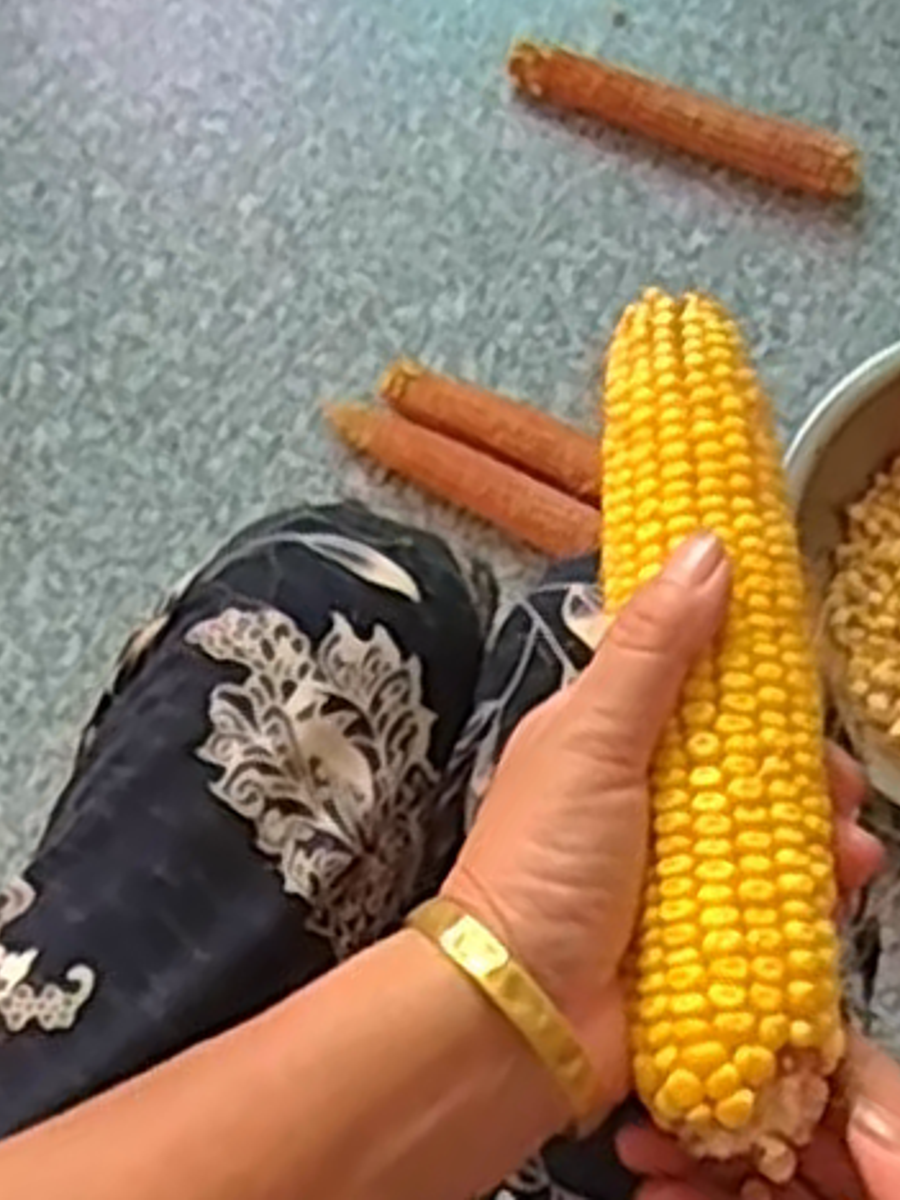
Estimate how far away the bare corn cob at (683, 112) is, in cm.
97.5
